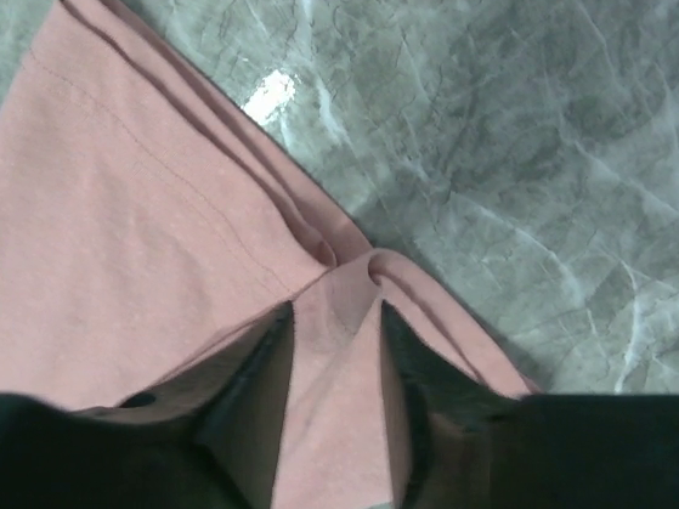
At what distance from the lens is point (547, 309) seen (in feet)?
0.57

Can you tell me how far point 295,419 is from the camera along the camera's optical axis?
219mm

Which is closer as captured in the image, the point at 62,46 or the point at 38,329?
the point at 62,46

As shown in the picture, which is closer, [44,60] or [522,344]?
[44,60]

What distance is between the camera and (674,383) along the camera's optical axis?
181mm

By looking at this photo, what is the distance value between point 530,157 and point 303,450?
170 millimetres

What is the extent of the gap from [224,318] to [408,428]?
0.12 m

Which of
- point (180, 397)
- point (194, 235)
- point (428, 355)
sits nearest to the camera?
point (180, 397)

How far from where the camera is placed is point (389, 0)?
0.14m

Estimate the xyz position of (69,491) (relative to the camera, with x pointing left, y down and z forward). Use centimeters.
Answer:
(2.5, 2.2, 4.4)

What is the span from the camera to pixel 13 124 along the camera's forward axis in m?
0.17

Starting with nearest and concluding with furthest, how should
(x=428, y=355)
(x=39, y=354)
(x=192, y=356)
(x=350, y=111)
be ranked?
1. (x=428, y=355)
2. (x=350, y=111)
3. (x=192, y=356)
4. (x=39, y=354)

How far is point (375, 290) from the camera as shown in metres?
0.18

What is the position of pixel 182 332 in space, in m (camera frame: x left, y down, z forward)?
(0.066, 0.033, 0.203)

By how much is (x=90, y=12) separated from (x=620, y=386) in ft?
0.76

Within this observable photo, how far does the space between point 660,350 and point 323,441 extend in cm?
14.7

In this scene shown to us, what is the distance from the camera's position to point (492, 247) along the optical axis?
0.547 ft

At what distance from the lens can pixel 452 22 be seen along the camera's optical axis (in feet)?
0.45

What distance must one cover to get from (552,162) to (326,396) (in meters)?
0.13

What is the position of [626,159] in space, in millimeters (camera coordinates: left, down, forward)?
(-90, -30, 146)

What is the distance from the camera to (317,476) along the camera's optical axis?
9.53 inches

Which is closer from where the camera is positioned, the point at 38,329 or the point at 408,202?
the point at 408,202
